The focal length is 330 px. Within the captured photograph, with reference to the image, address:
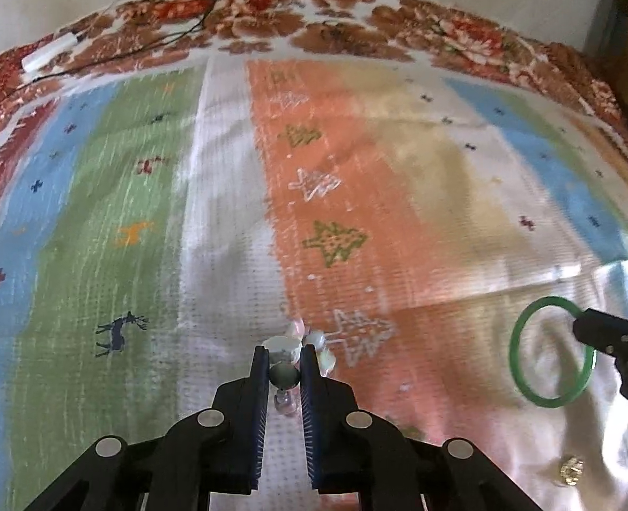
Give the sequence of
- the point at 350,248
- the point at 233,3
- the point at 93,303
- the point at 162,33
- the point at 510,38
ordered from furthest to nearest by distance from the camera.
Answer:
the point at 510,38
the point at 233,3
the point at 162,33
the point at 350,248
the point at 93,303

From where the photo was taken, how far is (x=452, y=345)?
0.612 feet

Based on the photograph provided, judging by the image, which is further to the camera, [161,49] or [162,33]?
[162,33]

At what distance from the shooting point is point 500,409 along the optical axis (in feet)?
0.533

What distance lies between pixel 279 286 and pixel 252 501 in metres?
0.124

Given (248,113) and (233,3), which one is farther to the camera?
(233,3)

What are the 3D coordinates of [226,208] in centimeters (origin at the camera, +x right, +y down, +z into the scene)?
(-6.4, -3.5, 23.6)

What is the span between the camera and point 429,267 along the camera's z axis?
0.721 ft

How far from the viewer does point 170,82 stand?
36.5 centimetres

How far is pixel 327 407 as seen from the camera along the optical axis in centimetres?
7.7

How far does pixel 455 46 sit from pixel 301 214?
26.14 inches

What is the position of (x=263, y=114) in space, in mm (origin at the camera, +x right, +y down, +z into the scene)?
(-51, -149, 321)

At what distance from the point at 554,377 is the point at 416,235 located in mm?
149

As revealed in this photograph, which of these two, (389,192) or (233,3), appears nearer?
(389,192)

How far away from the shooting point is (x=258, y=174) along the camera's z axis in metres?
0.262

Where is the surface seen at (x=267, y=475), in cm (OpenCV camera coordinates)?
(-2.0, 10.5, 13.1)

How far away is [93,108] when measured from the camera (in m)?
0.328

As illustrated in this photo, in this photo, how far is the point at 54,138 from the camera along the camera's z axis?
28.8cm

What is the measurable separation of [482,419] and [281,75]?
0.424 m

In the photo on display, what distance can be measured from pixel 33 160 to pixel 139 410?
32.1 centimetres

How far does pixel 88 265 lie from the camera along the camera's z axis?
19.0 cm

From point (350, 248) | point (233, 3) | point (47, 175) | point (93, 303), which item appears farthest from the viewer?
point (233, 3)

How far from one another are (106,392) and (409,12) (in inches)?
34.32
